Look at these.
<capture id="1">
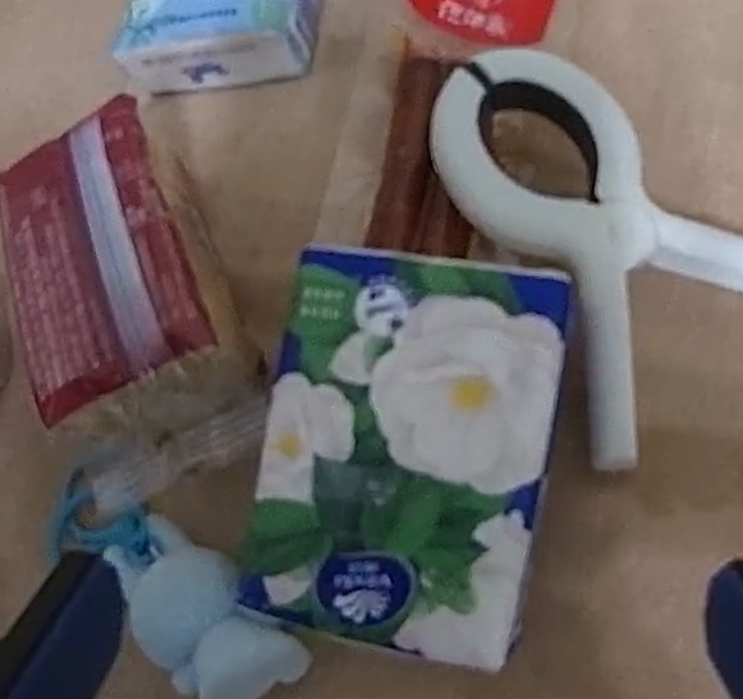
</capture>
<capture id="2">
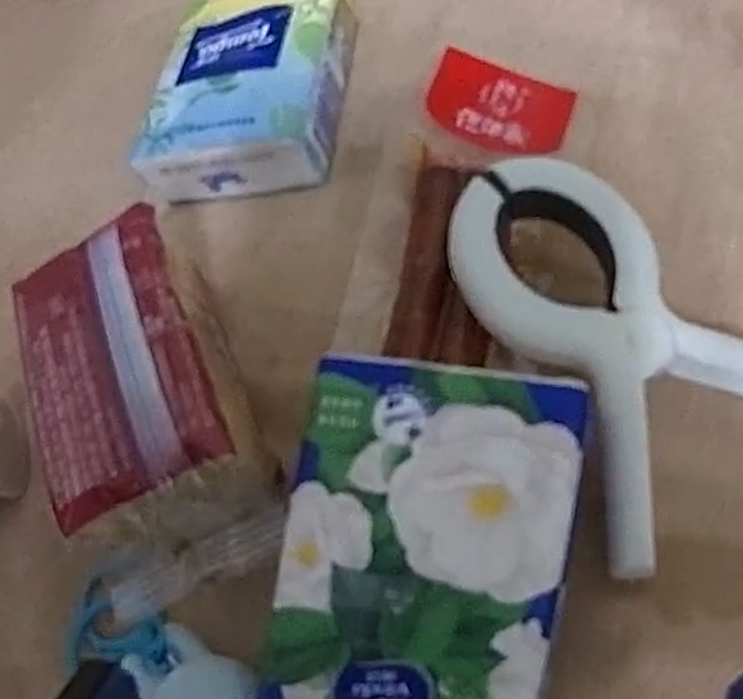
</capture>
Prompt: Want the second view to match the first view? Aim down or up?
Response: down

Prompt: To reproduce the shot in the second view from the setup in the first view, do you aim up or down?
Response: up

